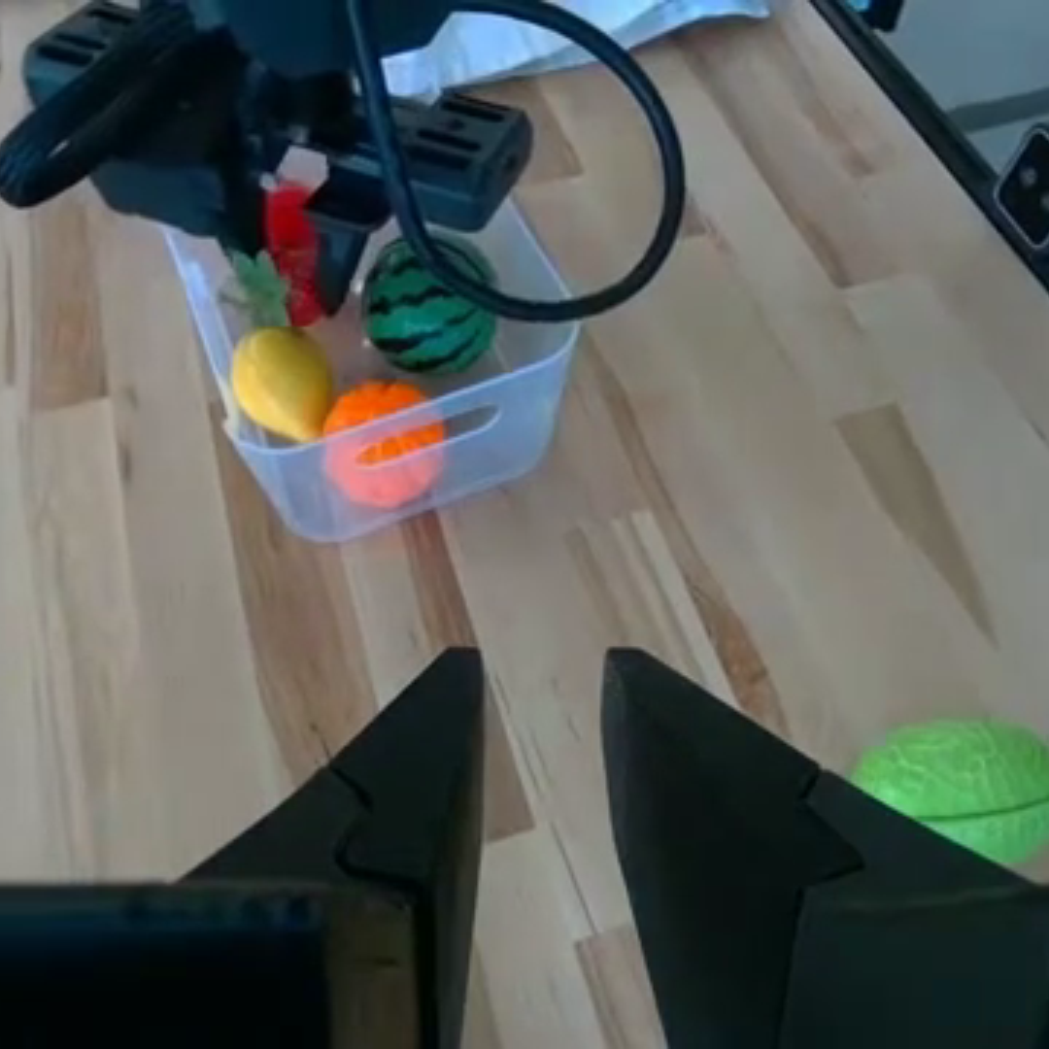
Tell me if the lemon seen at x=281, y=368 is wider than 9.9 cm. Answer yes or no. Answer: no
What depth would a depth sensor at the camera report for the red pepper? Answer: It's about 33.5 cm away.
i need the depth for the lemon seen at x=281, y=368 Answer: It's 38.7 cm away.
